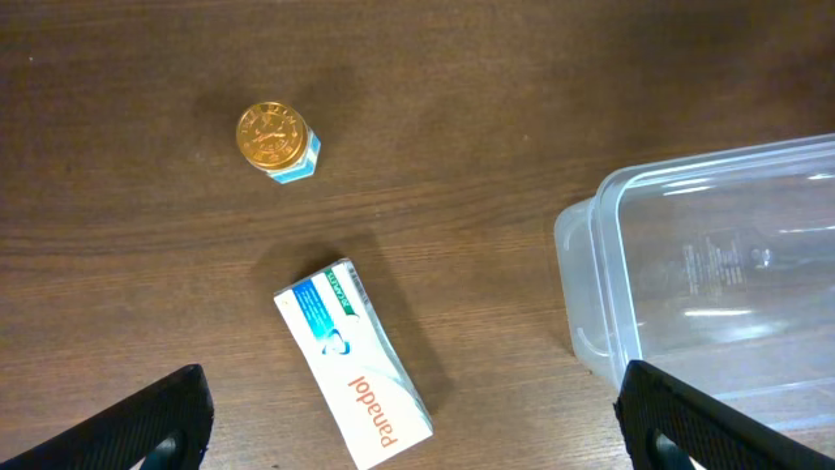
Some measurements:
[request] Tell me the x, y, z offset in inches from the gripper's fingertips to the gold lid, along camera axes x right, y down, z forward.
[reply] (-3.2, -3.5, 5.8)
